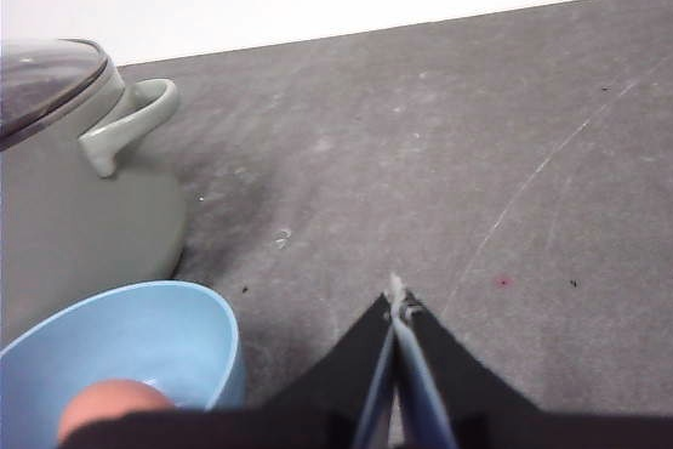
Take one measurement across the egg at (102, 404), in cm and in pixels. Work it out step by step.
Physical size ≈ 4.2 cm
Opposite edges: (61, 417), (154, 389)
Size in the image = √((154 - 61)² + (417 - 389)²) = 97 px
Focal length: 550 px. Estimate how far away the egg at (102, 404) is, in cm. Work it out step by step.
Depth = focal length · physical size / size in the image = 550 · 4.2 / 97 = 23.8 cm
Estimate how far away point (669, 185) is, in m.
0.354
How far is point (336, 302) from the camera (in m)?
0.321
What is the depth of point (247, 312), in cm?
32.8
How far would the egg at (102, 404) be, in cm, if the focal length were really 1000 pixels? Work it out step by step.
Depth = focal length · physical size / size in the image = 1000 · 4.2 / 97 = 43.3 cm
